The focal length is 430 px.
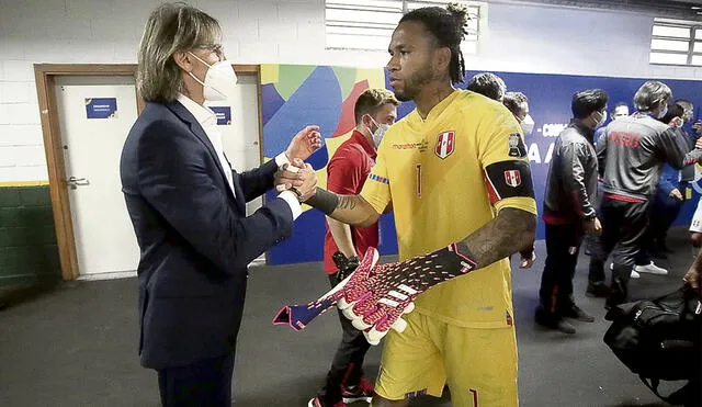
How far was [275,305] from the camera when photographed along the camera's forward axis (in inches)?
136

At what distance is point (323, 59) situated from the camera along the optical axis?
429 centimetres

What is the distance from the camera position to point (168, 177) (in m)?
1.00

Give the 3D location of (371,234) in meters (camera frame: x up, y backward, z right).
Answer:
(-0.15, -2.09, 0.10)

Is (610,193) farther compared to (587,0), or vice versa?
(587,0)

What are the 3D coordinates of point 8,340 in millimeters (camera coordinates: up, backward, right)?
(-934, -2939, -2336)

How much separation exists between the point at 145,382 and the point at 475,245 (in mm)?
2213

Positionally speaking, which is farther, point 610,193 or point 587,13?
point 587,13

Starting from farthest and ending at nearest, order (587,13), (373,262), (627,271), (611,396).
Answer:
(587,13) → (627,271) → (611,396) → (373,262)

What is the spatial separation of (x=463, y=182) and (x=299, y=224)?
3323 millimetres

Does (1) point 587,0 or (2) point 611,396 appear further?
(1) point 587,0

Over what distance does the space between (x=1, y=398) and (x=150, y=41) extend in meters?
2.29

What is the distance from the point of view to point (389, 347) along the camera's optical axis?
1.34 metres

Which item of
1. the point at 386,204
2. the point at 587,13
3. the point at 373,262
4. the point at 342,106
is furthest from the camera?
the point at 587,13

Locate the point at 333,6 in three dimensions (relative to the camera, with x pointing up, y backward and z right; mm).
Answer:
(2039, -4453, -176)

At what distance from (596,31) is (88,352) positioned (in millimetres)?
6078

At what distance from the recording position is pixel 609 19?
5.24 m

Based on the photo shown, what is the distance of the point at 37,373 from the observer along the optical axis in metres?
2.51

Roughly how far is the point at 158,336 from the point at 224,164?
0.48 meters

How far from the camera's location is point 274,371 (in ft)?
8.24

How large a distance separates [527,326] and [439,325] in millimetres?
2072

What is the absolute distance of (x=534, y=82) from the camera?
484 cm

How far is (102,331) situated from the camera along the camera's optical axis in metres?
3.04
